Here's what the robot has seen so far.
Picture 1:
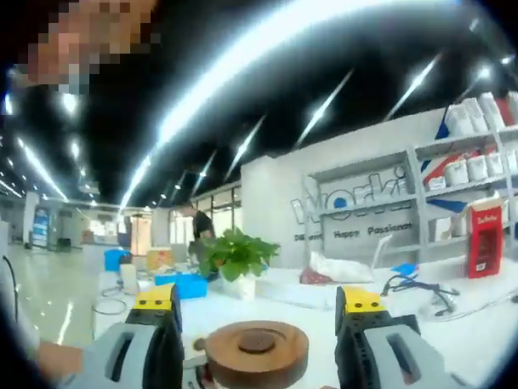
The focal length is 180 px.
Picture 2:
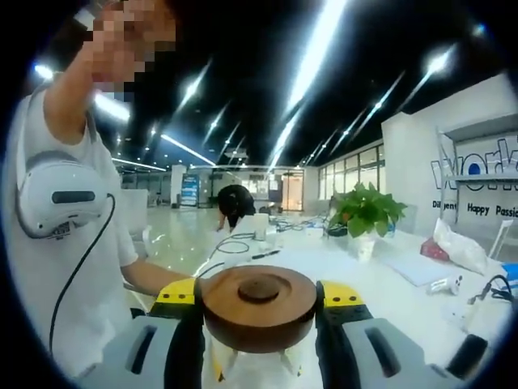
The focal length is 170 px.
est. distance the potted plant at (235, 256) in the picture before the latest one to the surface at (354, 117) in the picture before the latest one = 2.93 m
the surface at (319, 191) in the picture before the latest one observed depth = 2.87 m
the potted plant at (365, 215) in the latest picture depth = 0.63 m
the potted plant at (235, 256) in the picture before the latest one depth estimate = 0.76 m
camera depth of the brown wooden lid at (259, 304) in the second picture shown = 0.08 m
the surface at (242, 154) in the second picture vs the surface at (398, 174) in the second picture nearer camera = the surface at (398, 174) in the second picture
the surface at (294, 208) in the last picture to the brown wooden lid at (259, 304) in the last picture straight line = 5.73 m
